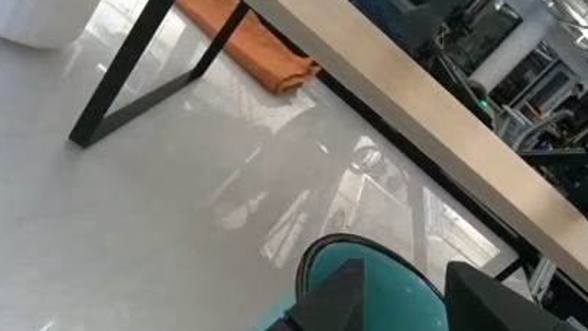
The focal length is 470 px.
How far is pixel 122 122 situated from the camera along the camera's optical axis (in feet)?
1.12

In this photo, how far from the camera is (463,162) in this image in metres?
0.26

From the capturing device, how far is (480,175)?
0.872ft

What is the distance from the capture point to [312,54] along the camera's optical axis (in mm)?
257

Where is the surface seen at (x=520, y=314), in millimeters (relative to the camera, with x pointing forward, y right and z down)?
(70, 37, 24)

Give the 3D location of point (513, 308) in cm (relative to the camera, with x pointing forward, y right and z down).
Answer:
(7.3, 3.7, 2.4)

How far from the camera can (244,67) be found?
0.54m

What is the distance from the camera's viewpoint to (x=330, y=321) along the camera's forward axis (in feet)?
0.24

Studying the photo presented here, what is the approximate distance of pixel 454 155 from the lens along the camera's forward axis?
0.857 feet

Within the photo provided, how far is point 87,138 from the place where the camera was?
0.30 metres
